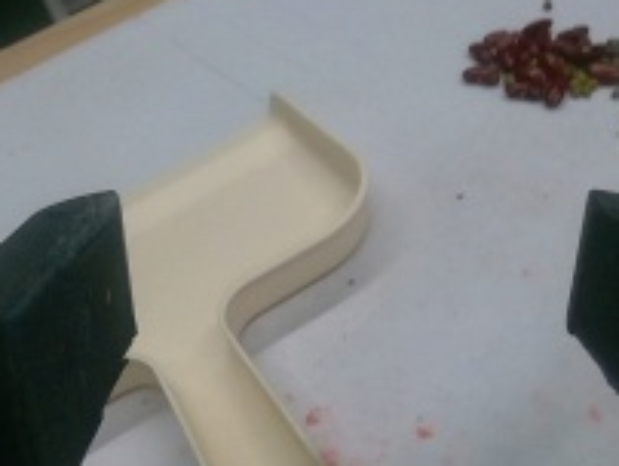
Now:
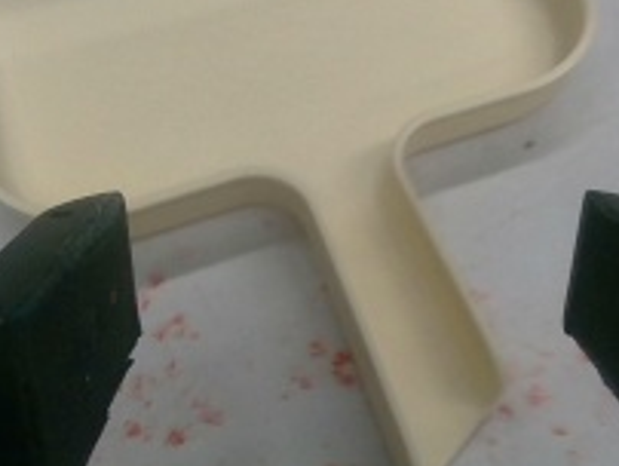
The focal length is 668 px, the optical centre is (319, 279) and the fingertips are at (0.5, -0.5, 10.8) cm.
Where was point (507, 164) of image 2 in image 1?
[334, 301]
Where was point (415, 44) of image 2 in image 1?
[247, 235]
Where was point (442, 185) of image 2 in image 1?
[283, 332]
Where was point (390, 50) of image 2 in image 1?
[229, 245]
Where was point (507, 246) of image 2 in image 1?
[341, 364]
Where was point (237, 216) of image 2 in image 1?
[123, 400]
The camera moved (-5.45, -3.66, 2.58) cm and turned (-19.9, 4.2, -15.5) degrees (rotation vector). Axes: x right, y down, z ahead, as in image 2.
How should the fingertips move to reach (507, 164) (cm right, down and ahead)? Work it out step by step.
Same point in image 1: (334, 301)
Lens distortion: small
Corrected for the turn = (334, 301) rotated by (19.9, -4.2, 15.5) degrees = (310, 61)
Parallax in x = 310 − 507 = -197 px
Pixels from centre = 310 − 319 = -9 px
Depth = (focal length × move right − pixels from centre × move ahead) ÷ parallax = (668 × (-5.45) − (-9) × 2.58) ÷ (-197) = (-3640.6 − (-23.22)) ÷ (-197) = -3617.38 ÷ (-197) = 18.4 cm
Right of the camera = (x − centre x) × depth ÷ focal length = (507 − 319) × 18.4 ÷ 668 = 5.2 cm
Down from the camera = (y − centre y) × depth ÷ focal length = (164 − 279) × 18.4 ÷ 668 = -3.2 cm
Offset = (right, down, depth) − fingertips = (5.2, -3.2, 18.4) − (0.5, -0.5, 10.8) = (4.7, -2.7, 7.6) cm
Between the fingers? no
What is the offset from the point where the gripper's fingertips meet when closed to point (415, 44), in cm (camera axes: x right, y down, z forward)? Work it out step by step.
Same point in image 1: (247, 235)
Lens distortion: small
Corrected for the turn = (247, 235) rotated by (19.9, -4.2, 15.5) degrees = (238, -40)
Parallax in x = 238 − 415 = -177 px
Pixels from centre = 238 − 319 = -81 px
Depth = (focal length × move right − pixels from centre × move ahead) ÷ parallax = (668 × (-5.45) − (-81) × 2.58) ÷ (-177) = (-3640.6 − (-208.98)) ÷ (-177) = -3431.62 ÷ (-177) = 19.4 cm
Right of the camera = (x − centre x) × depth ÷ focal length = (415 − 319) × 19.4 ÷ 668 = 2.8 cm
Down from the camera = (y − centre y) × depth ÷ focal length = (44 − 279) × 19.4 ÷ 668 = -6.8 cm
Offset = (right, down, depth) − fingertips = (2.8, -6.8, 19.4) − (0.5, -0.5, 10.8) = (2.3, -6.3, 8.6) cm
Between the fingers? no
